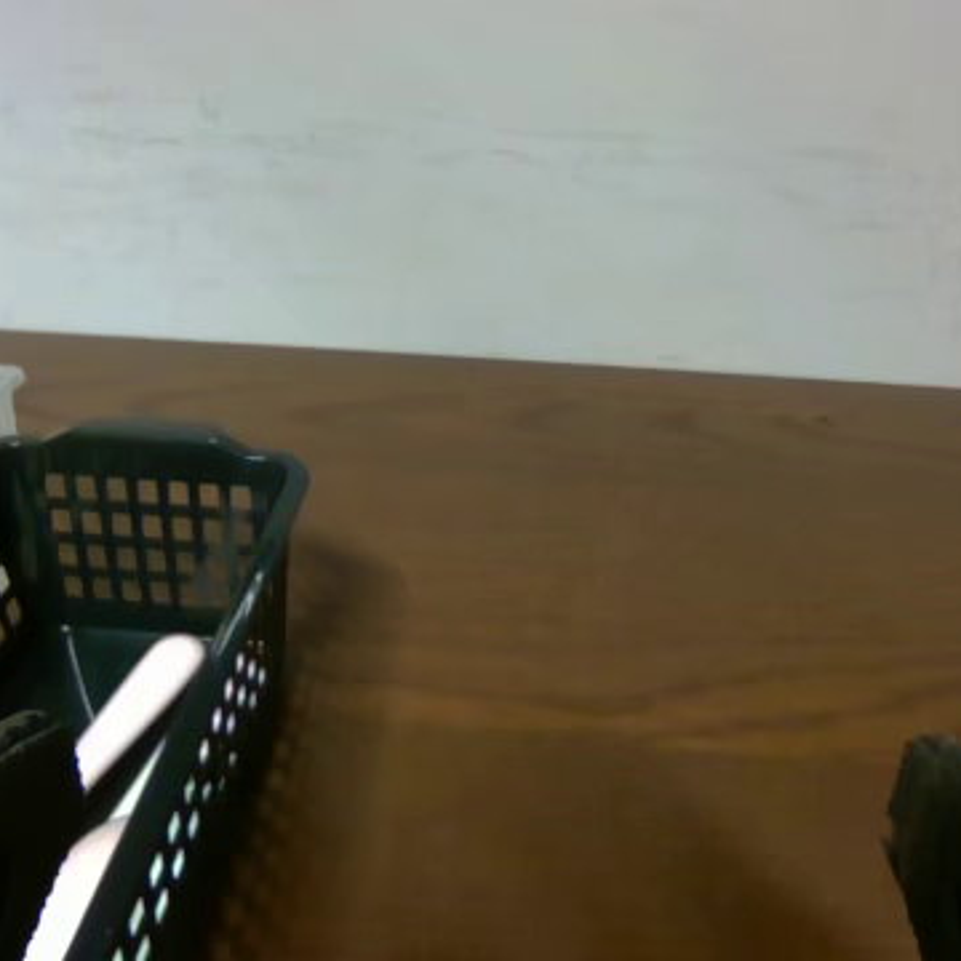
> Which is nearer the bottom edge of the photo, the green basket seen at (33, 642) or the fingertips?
The fingertips.
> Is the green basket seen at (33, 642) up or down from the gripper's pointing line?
Down.
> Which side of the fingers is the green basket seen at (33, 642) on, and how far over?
Left 0.178m.
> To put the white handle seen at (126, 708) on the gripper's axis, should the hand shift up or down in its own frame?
Down.
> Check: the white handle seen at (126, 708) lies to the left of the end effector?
Yes.
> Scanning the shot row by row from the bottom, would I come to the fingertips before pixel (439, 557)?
Yes.
